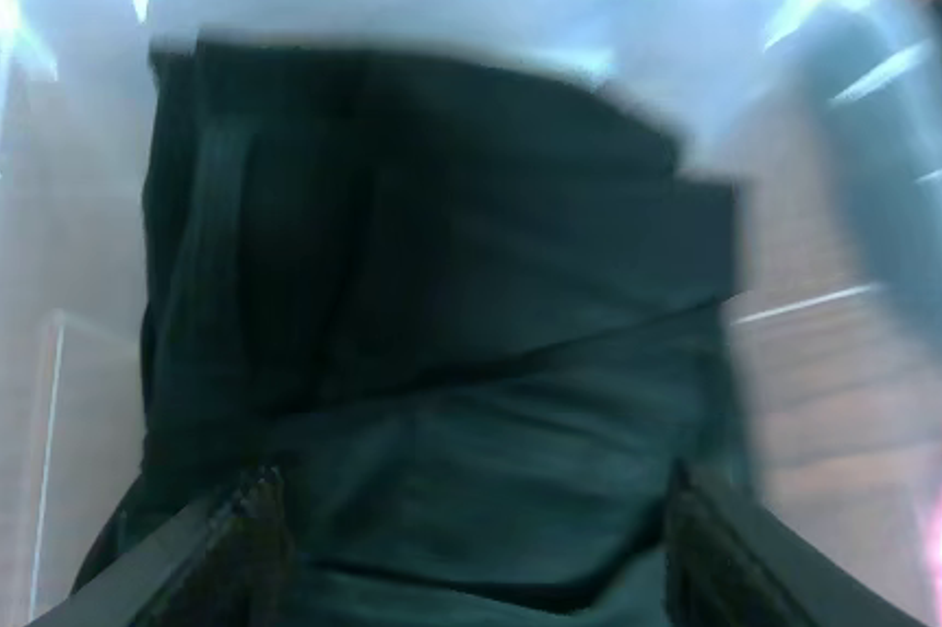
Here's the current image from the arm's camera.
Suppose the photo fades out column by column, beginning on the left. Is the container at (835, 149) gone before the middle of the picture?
no
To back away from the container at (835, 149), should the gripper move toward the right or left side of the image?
left
